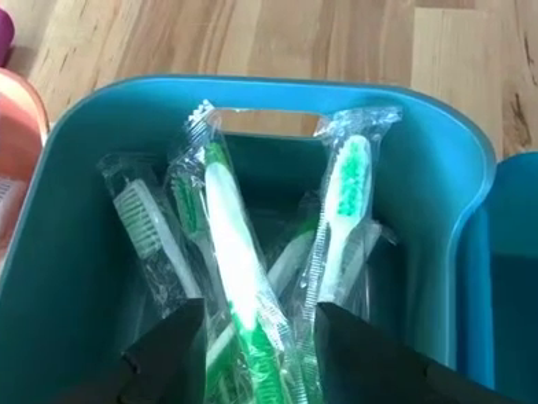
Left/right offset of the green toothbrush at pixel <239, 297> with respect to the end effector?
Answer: Left: 0.4 cm
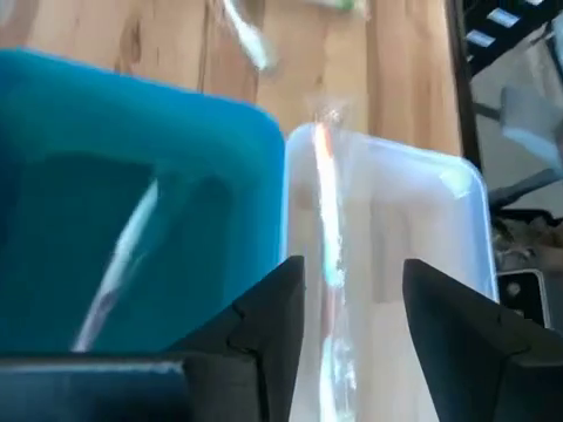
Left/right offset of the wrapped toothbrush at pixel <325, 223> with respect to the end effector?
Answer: Left: 0.7 cm
